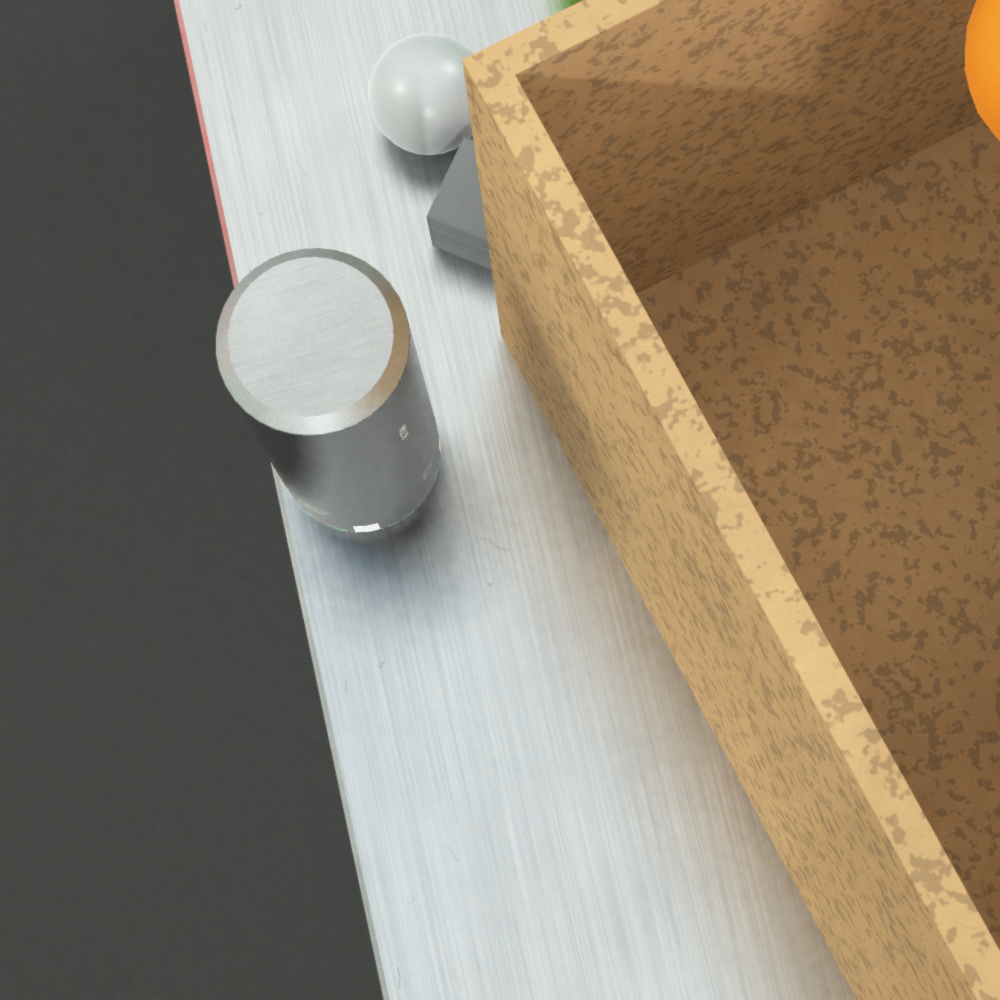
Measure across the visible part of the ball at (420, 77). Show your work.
Physical size: about 3.8 cm
Opposite edges: (420, 34), (420, 153)
Size in the image = 153 - 34 = 119 px
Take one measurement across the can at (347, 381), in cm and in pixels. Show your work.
Physical size: about 5.3 cm
Opposite edges: (256, 436), (414, 343)
Size in the image = sqrt((414 - 256)^2 + (436 - 343)^2) = 183 px
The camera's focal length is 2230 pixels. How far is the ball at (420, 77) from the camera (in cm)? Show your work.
Depth = focal length * physical size / size in the image = 2230 * 3.8 / 119 = 71.2 cm
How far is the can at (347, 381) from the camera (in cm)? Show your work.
Depth = focal length * physical size / size in the image = 2230 * 5.3 / 183 = 64.6 cm
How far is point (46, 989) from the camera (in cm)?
142.5
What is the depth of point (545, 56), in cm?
52.5
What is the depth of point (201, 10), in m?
0.771
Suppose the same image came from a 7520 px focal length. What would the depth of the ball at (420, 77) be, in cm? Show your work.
Depth = focal length * physical size / size in the image = 7520 * 3.8 / 119 = 240.1 cm
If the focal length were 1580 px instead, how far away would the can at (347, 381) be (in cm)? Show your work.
Depth = focal length * physical size / size in the image = 1580 * 5.3 / 183 = 45.8 cm
